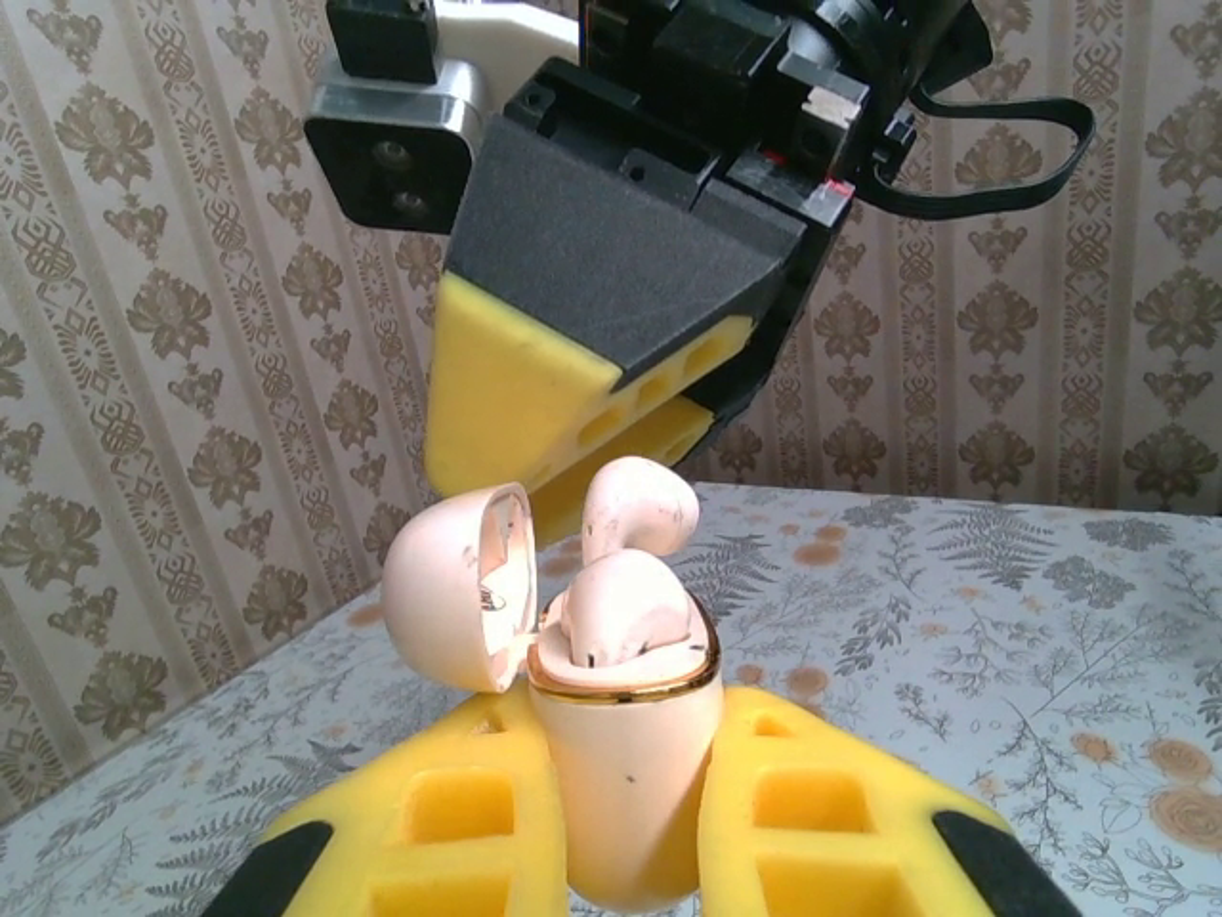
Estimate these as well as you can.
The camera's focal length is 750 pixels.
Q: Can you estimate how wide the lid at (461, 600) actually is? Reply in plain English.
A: Looks like 1.9 cm.
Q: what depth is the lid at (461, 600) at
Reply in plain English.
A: 8.0 cm, roughly.
